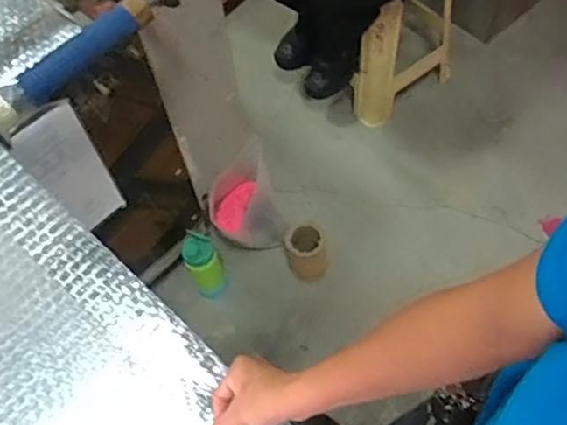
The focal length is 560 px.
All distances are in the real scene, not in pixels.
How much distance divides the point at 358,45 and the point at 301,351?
2.583 ft

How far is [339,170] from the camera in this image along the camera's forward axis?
1.601m

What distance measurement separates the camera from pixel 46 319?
0.573m

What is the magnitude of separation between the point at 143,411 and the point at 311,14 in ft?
3.709

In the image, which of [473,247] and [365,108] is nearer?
[473,247]

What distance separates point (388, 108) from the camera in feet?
5.262

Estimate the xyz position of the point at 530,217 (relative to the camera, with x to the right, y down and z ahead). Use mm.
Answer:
(667, 13, 1459)

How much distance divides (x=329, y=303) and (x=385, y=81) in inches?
24.87

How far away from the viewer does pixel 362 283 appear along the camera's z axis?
1.457m

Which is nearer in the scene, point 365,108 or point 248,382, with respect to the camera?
point 248,382

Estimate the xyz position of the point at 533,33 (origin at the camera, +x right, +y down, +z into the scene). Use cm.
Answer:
(80.4, -57.7, 174.2)

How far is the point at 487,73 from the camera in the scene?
165.1cm

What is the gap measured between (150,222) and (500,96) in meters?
1.082

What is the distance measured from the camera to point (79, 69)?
68.4cm

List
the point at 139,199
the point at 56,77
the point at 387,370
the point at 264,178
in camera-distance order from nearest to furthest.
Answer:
1. the point at 387,370
2. the point at 56,77
3. the point at 139,199
4. the point at 264,178

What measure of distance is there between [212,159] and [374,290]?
0.548 metres

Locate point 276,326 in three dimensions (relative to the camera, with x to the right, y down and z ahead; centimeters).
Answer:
(-1.5, 28.4, 141.5)

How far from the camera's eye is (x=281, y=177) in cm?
150.5

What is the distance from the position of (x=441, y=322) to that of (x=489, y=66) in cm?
145.7

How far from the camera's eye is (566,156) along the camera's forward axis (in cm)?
152.1

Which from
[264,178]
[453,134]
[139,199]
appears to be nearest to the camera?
[139,199]

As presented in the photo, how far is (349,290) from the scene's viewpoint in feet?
4.766
